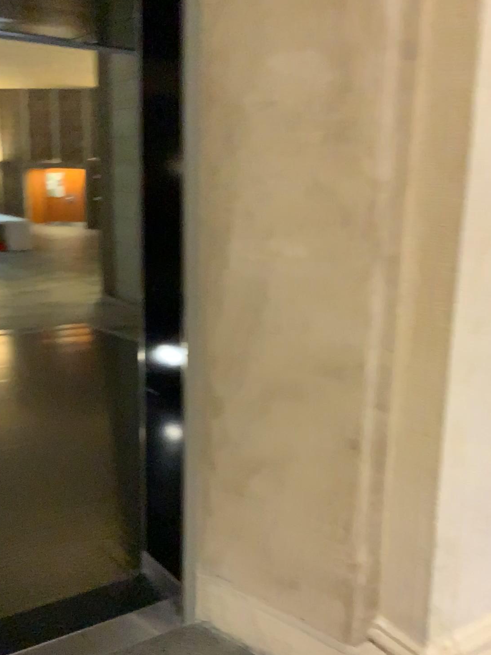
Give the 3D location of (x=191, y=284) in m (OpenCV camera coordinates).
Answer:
(-0.16, -0.13, 2.18)

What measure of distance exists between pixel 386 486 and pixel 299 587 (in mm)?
443

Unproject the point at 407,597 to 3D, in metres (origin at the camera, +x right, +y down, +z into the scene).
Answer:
(0.44, 0.74, 1.96)

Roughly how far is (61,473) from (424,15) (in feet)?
9.54

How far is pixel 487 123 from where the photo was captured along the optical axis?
172cm

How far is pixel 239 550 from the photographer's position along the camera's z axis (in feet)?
7.39

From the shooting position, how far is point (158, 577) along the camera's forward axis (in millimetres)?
2634

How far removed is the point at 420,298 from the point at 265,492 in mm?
771

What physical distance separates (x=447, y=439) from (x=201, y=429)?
0.81 metres

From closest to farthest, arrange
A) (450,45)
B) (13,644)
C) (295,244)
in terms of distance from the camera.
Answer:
1. (450,45)
2. (295,244)
3. (13,644)

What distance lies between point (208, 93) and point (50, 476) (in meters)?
2.35

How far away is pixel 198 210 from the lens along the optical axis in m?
2.12

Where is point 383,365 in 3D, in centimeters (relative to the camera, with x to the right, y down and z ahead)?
(36, 10, 188)

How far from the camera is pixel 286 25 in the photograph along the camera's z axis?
6.11 feet

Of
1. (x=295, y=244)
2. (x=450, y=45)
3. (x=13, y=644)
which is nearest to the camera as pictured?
(x=450, y=45)

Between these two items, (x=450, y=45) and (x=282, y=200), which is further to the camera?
(x=282, y=200)

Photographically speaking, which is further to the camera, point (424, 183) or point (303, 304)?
point (303, 304)

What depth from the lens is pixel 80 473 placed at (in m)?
3.78

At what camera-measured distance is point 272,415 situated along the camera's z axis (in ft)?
6.83

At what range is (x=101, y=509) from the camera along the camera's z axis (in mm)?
3296

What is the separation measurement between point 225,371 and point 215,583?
73 cm

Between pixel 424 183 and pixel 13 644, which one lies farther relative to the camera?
pixel 13 644

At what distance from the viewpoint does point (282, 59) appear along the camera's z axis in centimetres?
189
